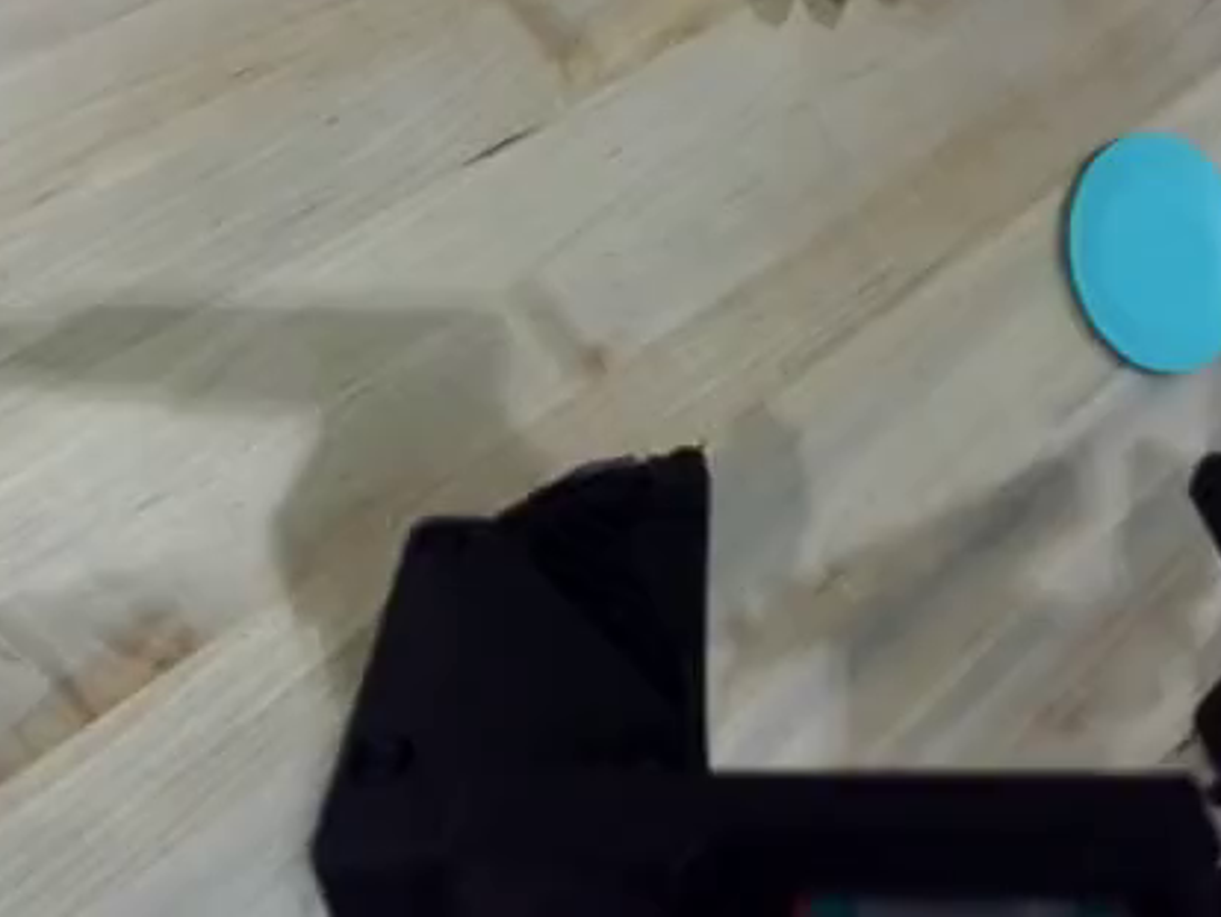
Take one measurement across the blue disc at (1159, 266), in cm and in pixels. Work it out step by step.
Actual span ≈ 11.3 cm
Opposite edges: (1159, 134), (1159, 370)
Span in pixels = 370 - 134 = 236 px
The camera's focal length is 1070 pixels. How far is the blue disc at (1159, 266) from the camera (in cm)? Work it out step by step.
Depth = focal length × actual span / span in pixels = 1070 × 11.3 / 236 = 51.2 cm
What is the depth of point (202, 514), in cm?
34.2
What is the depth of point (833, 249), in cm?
44.3
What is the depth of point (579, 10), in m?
0.405
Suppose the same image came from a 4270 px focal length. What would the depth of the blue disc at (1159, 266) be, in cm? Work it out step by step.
Depth = focal length × actual span / span in pixels = 4270 × 11.3 / 236 = 204.5 cm
